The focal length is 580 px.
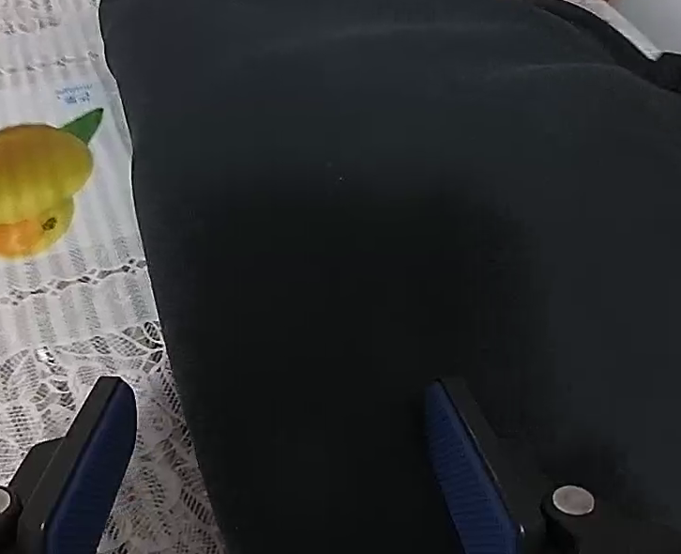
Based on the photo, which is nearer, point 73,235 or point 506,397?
point 506,397

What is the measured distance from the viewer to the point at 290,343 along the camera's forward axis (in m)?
0.126

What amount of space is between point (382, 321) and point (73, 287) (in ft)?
0.352

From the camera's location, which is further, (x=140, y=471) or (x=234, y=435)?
(x=140, y=471)

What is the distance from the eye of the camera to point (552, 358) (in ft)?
0.449

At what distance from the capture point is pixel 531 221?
0.151 m

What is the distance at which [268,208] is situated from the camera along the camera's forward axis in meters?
0.140

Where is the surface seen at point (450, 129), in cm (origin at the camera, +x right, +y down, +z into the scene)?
(3.2, -4.2, 16.0)

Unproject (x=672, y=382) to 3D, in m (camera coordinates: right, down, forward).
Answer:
(0.091, 0.030, 0.139)

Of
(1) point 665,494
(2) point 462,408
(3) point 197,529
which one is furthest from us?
(3) point 197,529

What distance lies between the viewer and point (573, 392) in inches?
5.29

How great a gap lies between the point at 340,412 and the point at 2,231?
0.140 m

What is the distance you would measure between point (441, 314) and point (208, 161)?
7.0 cm

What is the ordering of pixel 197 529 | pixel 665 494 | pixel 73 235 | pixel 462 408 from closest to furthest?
1. pixel 462 408
2. pixel 665 494
3. pixel 197 529
4. pixel 73 235

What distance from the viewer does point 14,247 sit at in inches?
7.01

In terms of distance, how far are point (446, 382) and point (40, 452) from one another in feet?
0.254

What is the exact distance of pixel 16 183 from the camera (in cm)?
19.2

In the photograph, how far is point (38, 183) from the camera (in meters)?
0.196

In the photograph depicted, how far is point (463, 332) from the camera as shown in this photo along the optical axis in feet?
0.443

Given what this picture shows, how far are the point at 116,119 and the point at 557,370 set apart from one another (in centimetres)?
19.5

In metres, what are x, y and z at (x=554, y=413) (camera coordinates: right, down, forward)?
(0.052, 0.033, 0.131)

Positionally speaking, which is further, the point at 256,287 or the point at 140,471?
the point at 140,471

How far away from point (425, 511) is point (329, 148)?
0.303ft
